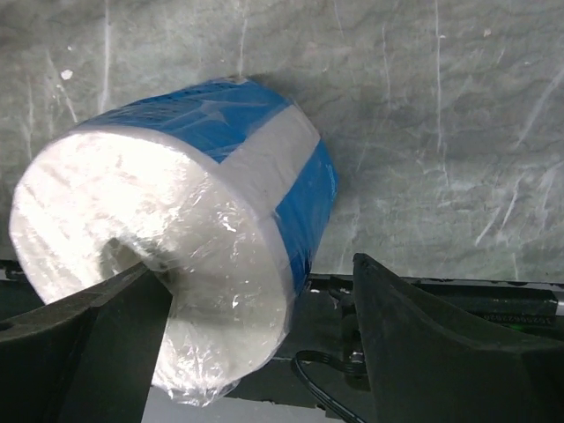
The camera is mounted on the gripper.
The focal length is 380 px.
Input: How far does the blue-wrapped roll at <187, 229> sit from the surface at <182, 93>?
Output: roughly 6.5 centimetres
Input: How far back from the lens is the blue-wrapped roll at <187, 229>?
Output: roughly 11.7 centimetres
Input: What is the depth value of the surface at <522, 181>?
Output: roughly 18.8 centimetres
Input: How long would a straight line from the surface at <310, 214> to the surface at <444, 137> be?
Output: roughly 8.7 centimetres
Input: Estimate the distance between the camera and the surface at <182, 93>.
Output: roughly 15.3 centimetres
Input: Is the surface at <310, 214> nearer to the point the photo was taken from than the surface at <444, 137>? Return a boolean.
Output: true
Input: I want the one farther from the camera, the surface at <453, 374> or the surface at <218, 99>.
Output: the surface at <218, 99>
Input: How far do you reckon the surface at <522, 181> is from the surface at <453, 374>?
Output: roughly 16.0 centimetres
